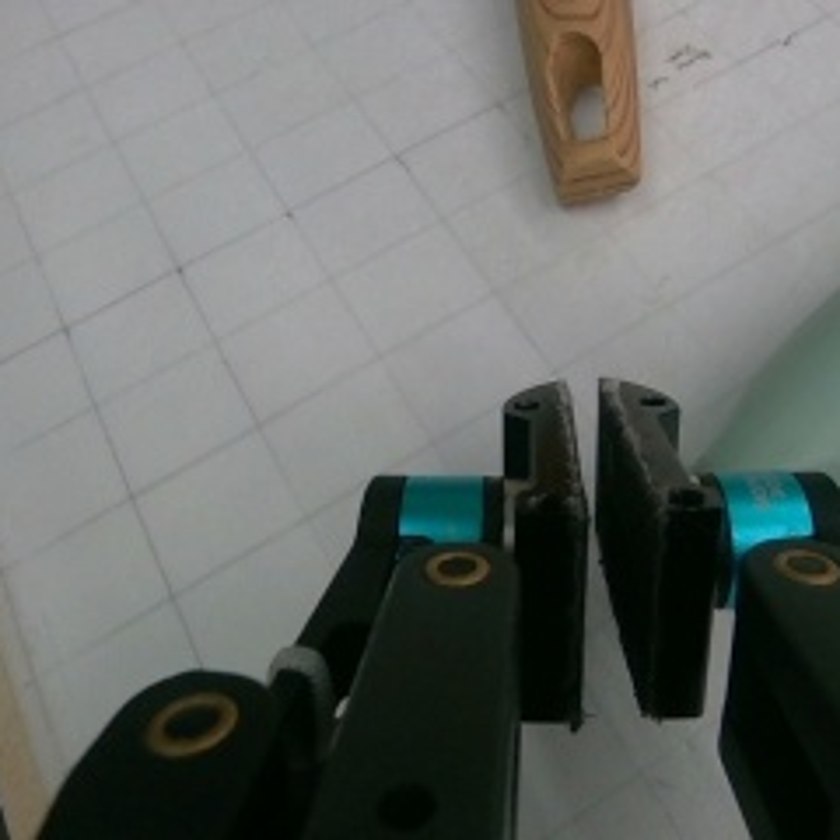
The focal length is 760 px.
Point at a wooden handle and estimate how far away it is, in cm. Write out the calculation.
Pixel: (600, 61)
Edges: (532, 103), (636, 92)
Size in pixels = sqrt((636 - 532)^2 + (103 - 92)^2) = 105 px
Physical size: about 1.9 cm
Depth = focal length * physical size / size in pixels = 760 * 1.9 / 105 = 13.8 cm
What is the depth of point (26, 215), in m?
0.154
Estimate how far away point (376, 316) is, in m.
0.137
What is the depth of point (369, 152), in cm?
15.3
